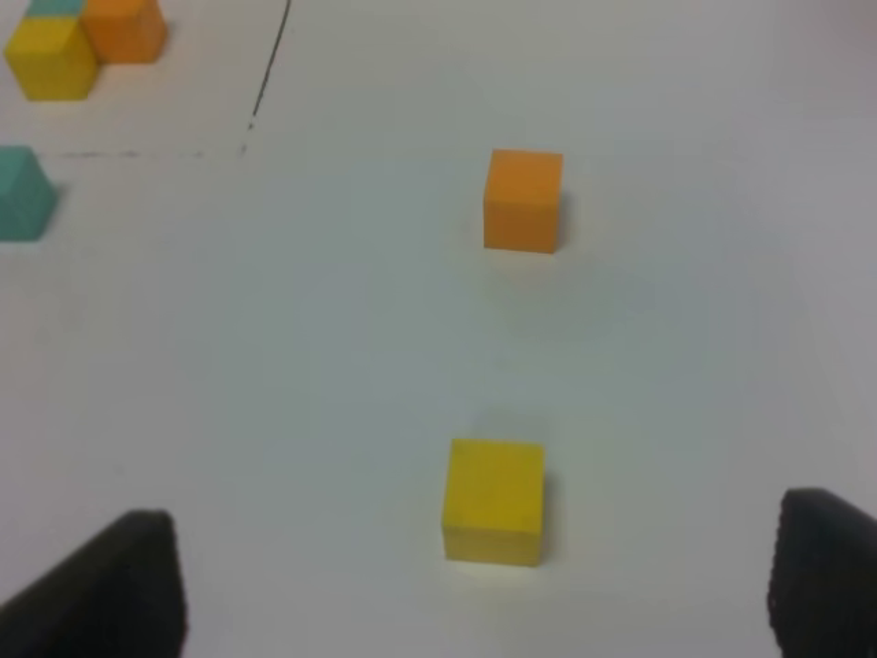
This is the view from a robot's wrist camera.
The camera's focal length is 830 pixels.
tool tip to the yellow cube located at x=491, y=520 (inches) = 6.6
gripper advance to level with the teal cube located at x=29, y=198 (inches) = 12.4
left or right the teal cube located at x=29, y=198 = left
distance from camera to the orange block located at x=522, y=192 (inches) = 14.7
